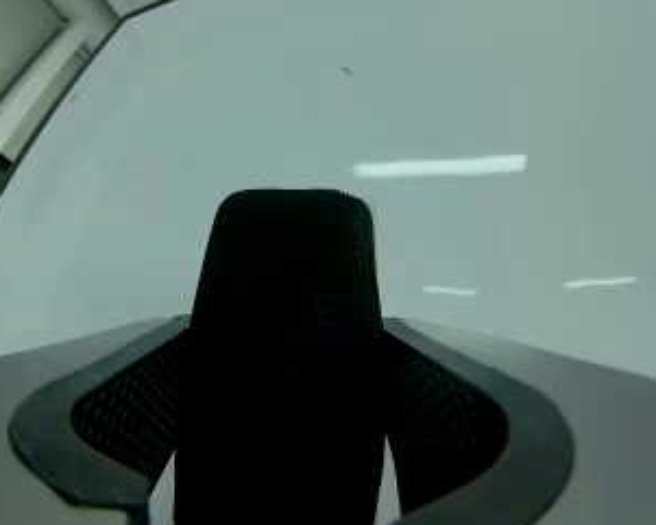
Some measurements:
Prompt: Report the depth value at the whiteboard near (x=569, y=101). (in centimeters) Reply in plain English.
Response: Approximately 14.7cm.

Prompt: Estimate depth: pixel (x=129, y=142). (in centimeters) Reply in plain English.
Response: 23.2cm, roughly.

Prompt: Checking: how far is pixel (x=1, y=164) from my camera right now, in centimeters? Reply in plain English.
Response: The depth is 95.6cm.

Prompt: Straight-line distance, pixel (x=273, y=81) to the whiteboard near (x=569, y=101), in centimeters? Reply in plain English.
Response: Around 19.3cm, point to point.

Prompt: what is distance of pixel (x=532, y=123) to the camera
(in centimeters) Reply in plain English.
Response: Maybe 15.0cm.

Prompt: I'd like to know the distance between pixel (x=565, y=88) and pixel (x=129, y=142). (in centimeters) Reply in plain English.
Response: The distance is about 31.6cm.

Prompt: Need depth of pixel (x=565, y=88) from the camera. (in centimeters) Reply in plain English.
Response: Its depth is about 15.0cm.

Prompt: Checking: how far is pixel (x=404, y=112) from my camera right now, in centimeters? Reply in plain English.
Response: 17.3cm from the camera.

